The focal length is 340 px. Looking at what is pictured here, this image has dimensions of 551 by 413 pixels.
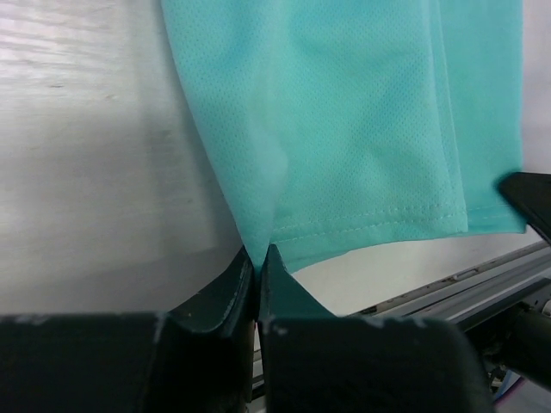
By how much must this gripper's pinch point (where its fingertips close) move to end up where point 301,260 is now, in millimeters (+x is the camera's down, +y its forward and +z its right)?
(7, 12, 18)

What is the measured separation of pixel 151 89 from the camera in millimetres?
116

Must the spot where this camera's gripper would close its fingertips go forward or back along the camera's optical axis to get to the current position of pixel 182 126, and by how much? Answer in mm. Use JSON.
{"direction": "back", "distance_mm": 25}

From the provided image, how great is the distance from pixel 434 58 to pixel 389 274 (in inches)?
4.95

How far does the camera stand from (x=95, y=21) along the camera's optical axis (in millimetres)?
103

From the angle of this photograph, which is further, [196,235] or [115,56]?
[196,235]

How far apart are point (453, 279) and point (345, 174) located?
0.163 meters

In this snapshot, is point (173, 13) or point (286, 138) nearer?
point (173, 13)

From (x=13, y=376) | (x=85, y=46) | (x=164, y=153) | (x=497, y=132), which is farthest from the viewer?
(x=497, y=132)

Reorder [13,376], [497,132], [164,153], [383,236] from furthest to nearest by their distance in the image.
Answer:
[497,132]
[383,236]
[164,153]
[13,376]

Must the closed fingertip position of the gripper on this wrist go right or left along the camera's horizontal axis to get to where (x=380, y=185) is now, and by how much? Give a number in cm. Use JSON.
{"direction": "right", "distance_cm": 5.6}

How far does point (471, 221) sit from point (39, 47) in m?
0.213

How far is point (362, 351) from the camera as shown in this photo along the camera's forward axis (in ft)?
0.101

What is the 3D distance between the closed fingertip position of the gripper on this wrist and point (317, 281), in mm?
47

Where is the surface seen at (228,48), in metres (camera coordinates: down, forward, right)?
(-0.056, 0.117, -0.016)

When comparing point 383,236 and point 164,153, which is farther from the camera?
point 383,236

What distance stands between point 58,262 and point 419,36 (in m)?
0.171

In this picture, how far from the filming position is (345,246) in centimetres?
16.3

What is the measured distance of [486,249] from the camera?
0.278m

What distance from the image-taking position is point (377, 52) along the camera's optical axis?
0.146m

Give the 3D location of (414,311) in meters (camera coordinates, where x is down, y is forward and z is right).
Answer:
(0.071, 0.238, 0.100)

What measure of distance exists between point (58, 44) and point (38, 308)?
0.279 feet

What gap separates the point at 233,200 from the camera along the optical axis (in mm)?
128

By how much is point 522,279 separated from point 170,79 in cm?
36.3

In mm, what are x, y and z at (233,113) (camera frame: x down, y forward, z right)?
(-34, 119, -14)

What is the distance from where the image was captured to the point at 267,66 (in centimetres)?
12.7

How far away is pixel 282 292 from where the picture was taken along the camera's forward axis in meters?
0.089
